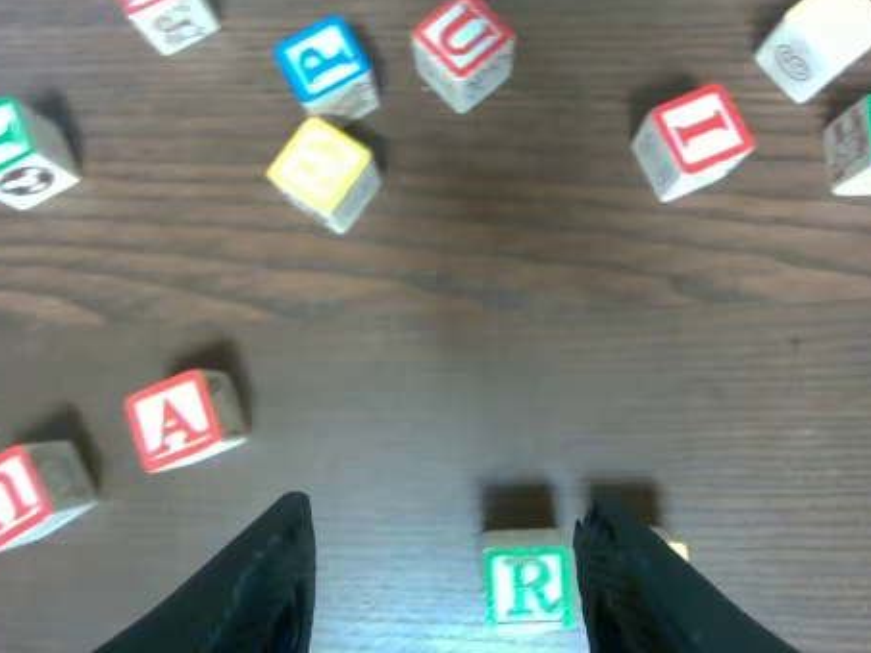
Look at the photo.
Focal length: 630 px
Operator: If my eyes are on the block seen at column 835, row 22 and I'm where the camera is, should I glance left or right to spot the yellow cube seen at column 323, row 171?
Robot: left
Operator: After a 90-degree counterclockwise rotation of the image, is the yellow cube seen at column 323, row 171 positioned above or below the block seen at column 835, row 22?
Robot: below
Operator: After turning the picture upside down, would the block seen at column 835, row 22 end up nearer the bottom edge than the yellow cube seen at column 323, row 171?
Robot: yes
